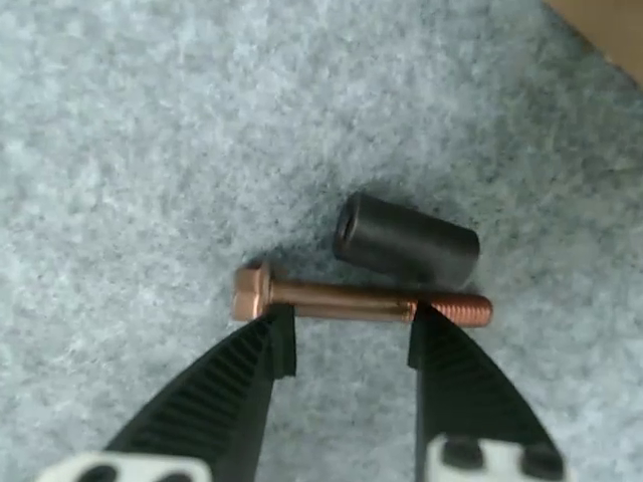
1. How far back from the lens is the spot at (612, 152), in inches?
about 4.8 inches
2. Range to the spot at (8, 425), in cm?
about 15.3 centimetres
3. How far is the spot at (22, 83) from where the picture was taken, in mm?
about 109 millimetres
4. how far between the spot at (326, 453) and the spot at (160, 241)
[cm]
about 9.6 centimetres
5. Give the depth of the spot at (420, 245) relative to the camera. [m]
about 0.114 metres
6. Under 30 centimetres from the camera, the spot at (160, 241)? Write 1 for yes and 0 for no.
1
